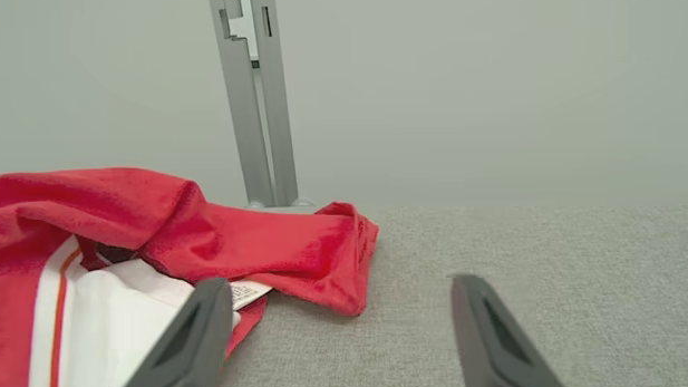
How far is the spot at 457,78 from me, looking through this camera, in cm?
71.7 cm
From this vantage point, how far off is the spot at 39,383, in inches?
9.0 in
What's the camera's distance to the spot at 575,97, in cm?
71.7 cm
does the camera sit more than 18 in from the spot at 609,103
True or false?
true
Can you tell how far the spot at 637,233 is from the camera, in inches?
15.5 in
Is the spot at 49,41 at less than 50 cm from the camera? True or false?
false
